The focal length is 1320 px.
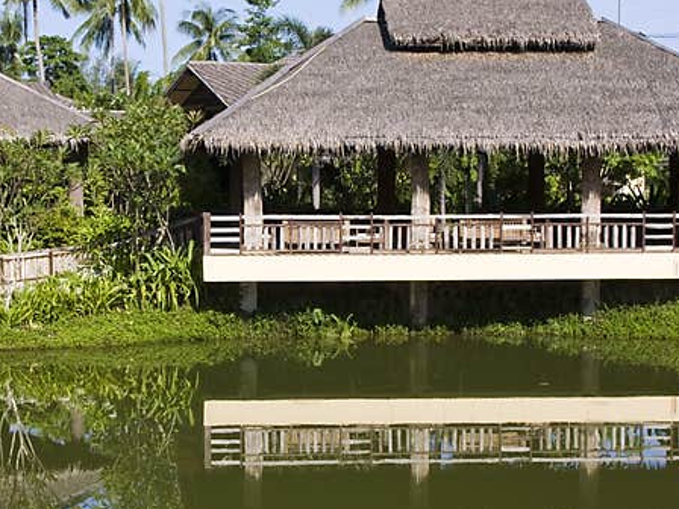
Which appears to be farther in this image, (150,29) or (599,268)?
(150,29)

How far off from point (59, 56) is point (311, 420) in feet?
111

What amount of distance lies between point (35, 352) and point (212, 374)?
2836mm

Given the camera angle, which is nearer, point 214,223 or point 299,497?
point 299,497

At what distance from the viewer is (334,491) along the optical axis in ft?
37.1

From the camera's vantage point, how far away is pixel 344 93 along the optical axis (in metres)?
19.1

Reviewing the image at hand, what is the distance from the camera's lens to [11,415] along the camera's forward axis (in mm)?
14241

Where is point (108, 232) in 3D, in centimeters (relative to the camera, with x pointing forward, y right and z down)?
(2073, -365, -35)

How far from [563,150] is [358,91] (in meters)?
3.00

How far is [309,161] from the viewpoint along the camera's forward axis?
86.7ft

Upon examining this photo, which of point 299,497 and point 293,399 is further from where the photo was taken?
point 293,399

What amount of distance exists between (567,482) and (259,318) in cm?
865

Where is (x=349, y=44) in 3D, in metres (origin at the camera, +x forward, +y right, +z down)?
(20.38, 0.14, -3.20)

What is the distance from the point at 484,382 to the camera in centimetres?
1637

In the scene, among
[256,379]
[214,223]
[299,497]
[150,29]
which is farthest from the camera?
[150,29]

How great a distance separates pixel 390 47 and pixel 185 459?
31.5 ft

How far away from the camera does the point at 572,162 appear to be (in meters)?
25.5

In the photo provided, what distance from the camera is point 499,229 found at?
19286mm

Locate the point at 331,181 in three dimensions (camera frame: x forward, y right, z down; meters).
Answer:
(26.49, -0.17, -1.46)

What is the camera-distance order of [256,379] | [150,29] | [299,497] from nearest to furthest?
[299,497] → [256,379] → [150,29]

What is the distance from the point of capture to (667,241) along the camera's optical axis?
20302 millimetres

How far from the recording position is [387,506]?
35.2 ft

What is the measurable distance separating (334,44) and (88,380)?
23.0ft
